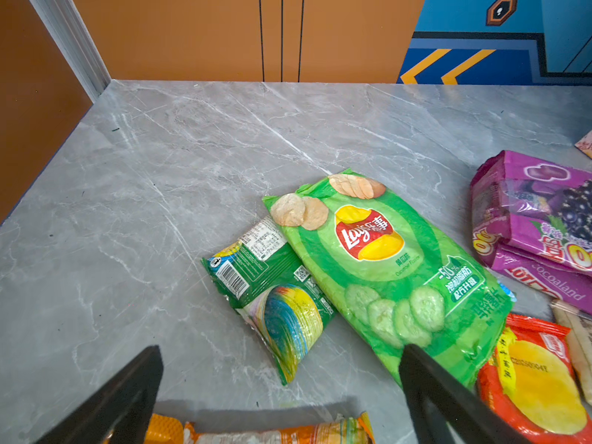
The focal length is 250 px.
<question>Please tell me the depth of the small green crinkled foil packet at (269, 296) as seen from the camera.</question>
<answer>9.1 in</answer>
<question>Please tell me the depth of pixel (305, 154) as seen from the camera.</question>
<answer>15.1 in</answer>
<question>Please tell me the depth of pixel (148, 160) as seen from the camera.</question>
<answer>14.1 in</answer>
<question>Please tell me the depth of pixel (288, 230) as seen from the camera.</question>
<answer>9.9 in</answer>
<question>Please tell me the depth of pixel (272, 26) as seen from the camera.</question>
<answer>17.4 in</answer>
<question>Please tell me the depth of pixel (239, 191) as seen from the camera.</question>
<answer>13.2 in</answer>
